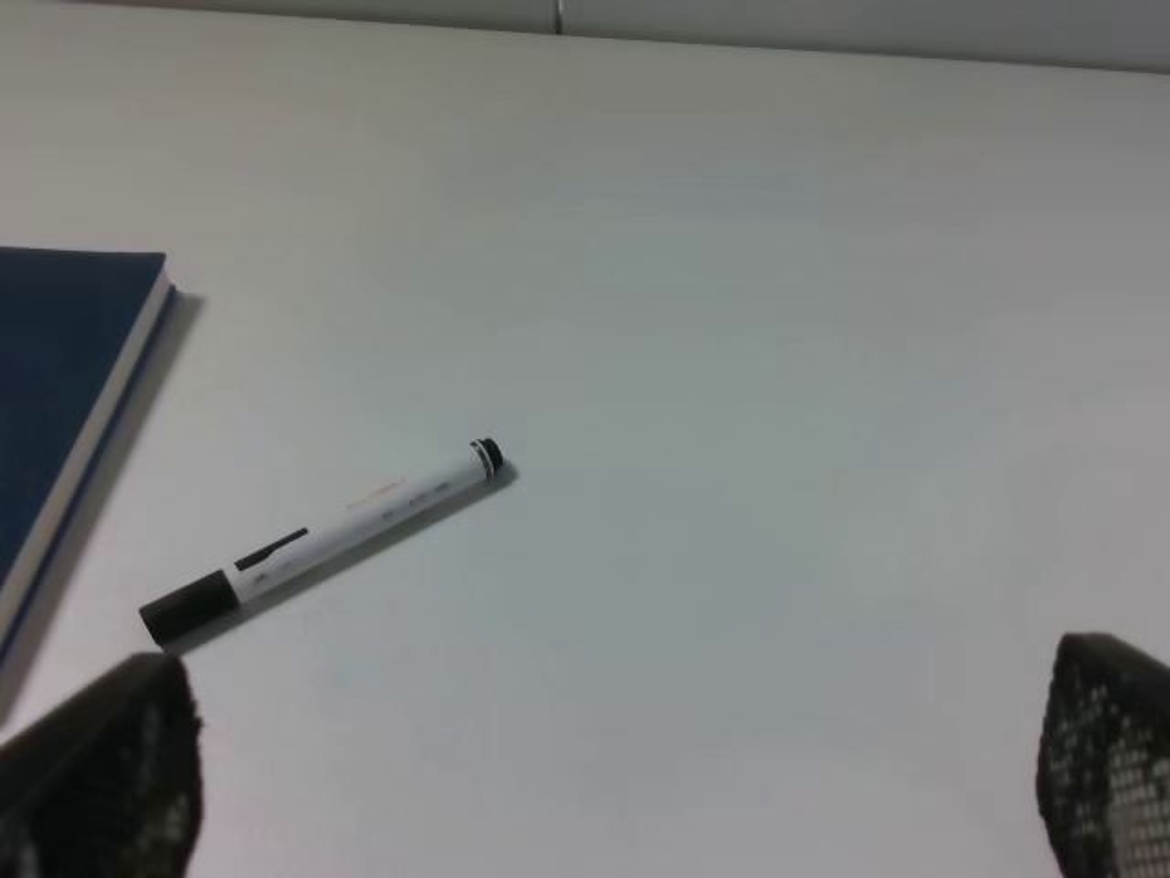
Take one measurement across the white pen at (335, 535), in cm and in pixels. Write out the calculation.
Real size ≈ 14.2 cm
Opposite edges: (149, 628), (499, 454)
Apparent size = √((499 − 149)² + (628 − 454)²) = 391 px
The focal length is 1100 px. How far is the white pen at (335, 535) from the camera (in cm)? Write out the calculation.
Depth = focal length × real size ÷ apparent size = 1100 × 14.2 ÷ 391 = 39.9 cm
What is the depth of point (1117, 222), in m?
0.549
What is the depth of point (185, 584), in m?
0.411
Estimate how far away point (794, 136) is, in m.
0.597
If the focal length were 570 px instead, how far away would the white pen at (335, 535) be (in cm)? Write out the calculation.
Depth = focal length × real size ÷ apparent size = 570 × 14.2 ÷ 391 = 20.7 cm
